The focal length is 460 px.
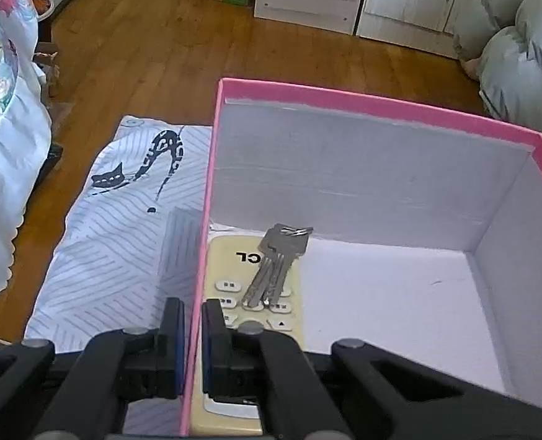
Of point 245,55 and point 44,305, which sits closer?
point 44,305

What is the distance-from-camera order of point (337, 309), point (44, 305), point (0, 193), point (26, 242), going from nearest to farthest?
point (44, 305), point (337, 309), point (0, 193), point (26, 242)

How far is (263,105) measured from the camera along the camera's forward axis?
233 mm

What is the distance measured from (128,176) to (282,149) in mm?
129

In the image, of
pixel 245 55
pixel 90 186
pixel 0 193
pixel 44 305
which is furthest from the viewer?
pixel 245 55

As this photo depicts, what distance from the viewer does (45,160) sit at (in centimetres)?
105.6

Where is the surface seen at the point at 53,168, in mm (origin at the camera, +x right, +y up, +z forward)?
(-590, 139, 1158)

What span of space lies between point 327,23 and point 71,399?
206.4 cm

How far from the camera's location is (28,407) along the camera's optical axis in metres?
0.069

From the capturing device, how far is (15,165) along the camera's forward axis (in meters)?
0.916

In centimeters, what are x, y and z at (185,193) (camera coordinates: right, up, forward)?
(-5.9, 1.8, 31.3)

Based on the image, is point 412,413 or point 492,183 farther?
point 492,183

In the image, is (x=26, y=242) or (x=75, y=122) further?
(x=75, y=122)

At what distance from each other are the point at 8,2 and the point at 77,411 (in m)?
1.067

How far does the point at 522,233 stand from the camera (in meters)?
0.264

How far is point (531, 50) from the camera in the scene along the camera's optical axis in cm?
85.2

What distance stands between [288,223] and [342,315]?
0.219 ft

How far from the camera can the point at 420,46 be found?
6.305ft

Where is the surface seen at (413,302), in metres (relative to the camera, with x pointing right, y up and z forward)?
(0.092, -0.052, 0.283)

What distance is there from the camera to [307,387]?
77mm

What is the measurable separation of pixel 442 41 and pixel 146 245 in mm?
1999

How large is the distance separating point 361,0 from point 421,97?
0.509 meters

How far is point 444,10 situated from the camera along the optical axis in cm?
176.9
